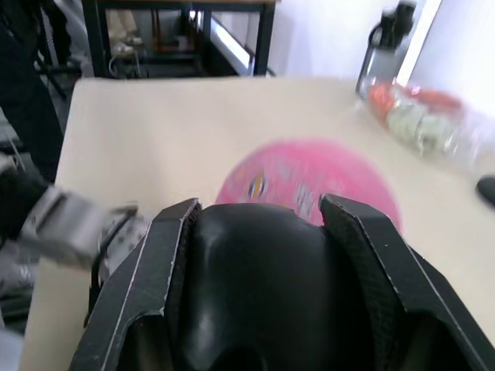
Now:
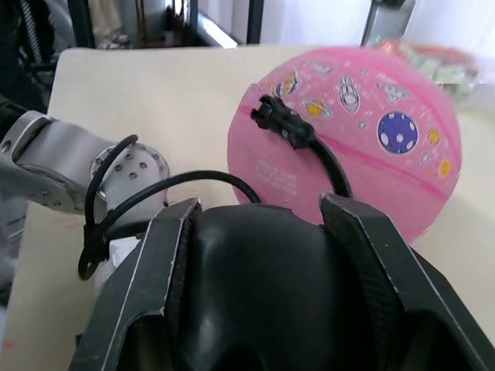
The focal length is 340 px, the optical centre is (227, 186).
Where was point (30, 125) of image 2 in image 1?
[50, 202]
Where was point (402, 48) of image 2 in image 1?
[393, 92]
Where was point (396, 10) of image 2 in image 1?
[391, 53]
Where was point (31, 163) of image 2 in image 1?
[50, 235]
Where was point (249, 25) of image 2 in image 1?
[258, 45]
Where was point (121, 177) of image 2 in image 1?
[119, 249]
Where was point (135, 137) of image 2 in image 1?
[136, 208]
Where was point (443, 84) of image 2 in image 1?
[423, 138]
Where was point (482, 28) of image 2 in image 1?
[472, 75]
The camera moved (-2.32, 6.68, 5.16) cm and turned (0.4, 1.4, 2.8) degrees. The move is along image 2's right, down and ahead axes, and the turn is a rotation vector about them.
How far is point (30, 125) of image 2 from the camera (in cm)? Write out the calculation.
In image 1: (50, 202)
Lens distortion: small
With the camera's turn undone = (50, 202) rotated by (-0.4, -1.4, -2.8) degrees = (40, 214)
Disparity in y = 214 - 125 = 89 px
Pixels from centre = 214 - 186 = 28 px
Depth = (focal length * move down - pixels from centre * move ahead) / disparity = (340 * 6.68 - 28 * 5.16) / 89 = (2271.2 - 144.48) / 89 = 2126.72 / 89 = 23.9 cm
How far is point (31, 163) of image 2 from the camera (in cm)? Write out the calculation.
In image 1: (50, 235)
Lens distortion: small
With the camera's turn undone = (50, 235) rotated by (-0.4, -1.4, -2.8) degrees = (42, 247)
Disparity in y = 247 - 163 = 84 px
Pixels from centre = 247 - 186 = 61 px
Depth = (focal length * move down - pixels from centre * move ahead) / disparity = (340 * 6.68 - 61 * 5.16) / 84 = (2271.2 - 314.76) / 84 = 1956.44 / 84 = 23.3 cm
